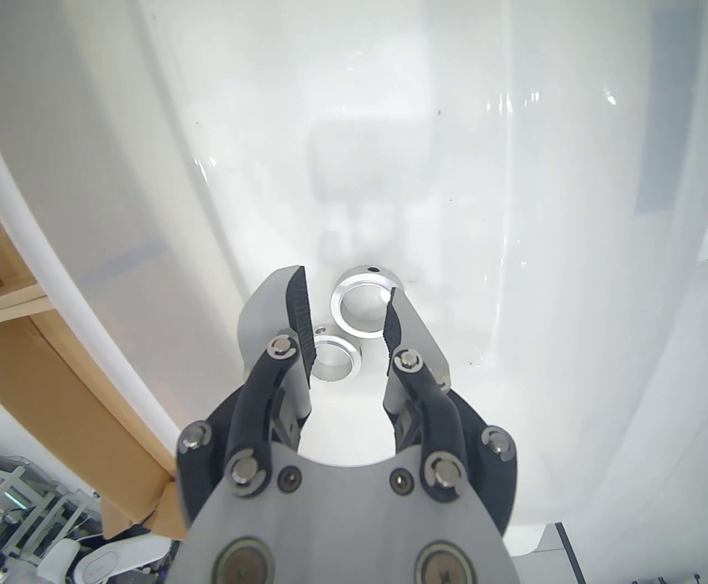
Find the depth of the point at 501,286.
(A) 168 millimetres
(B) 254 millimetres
(A)
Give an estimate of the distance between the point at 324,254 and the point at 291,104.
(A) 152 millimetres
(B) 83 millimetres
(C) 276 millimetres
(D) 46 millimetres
(B)
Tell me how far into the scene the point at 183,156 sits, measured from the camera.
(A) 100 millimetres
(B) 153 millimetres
(B)
